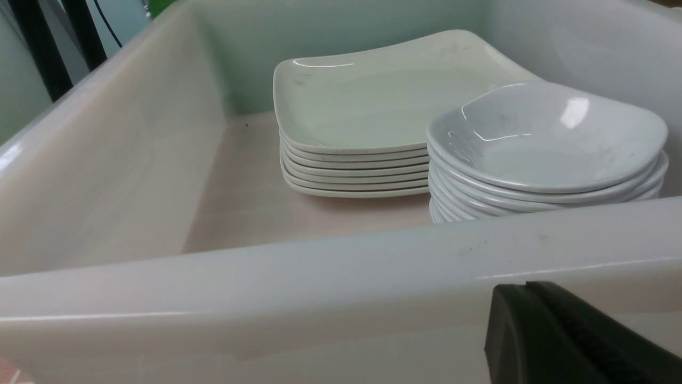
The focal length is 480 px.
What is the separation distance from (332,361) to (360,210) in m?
0.272

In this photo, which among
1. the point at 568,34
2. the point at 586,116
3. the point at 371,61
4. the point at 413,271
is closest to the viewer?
the point at 413,271

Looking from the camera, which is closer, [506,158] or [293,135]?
[506,158]

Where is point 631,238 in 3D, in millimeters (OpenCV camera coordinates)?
(76, 11, 128)

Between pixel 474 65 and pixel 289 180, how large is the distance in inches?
10.31

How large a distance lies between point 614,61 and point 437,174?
0.567 ft

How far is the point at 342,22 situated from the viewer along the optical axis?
564 mm

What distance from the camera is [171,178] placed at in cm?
41.2

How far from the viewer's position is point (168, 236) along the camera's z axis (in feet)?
1.271

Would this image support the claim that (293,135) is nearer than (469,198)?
No

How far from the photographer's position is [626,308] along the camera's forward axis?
0.424 ft

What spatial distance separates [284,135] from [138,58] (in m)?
0.130

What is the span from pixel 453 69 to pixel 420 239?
0.449 metres

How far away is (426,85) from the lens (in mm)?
524

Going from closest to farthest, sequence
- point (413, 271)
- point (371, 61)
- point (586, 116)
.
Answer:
point (413, 271) → point (586, 116) → point (371, 61)

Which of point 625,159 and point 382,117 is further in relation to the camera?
point 382,117

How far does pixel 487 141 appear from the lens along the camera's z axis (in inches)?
13.29

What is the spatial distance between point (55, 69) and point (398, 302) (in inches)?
45.69

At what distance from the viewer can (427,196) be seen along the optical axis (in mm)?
408

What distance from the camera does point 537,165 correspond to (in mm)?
317

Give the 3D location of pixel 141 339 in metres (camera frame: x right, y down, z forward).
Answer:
(-0.055, 0.038, 0.131)

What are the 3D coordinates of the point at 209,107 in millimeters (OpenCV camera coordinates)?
(-149, -100, 535)

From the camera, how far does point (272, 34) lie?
0.562 metres
